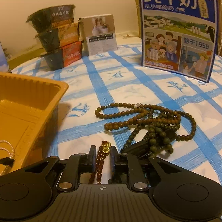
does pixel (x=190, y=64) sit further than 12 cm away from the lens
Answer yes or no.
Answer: yes
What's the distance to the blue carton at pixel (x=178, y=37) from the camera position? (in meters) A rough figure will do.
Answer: 0.27 m
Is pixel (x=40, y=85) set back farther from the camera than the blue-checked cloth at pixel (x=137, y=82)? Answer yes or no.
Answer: no
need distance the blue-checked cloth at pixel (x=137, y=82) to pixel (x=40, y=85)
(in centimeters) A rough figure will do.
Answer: 22 cm
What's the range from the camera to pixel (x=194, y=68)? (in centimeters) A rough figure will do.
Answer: 30 cm
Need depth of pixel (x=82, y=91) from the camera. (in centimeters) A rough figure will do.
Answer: 29 cm
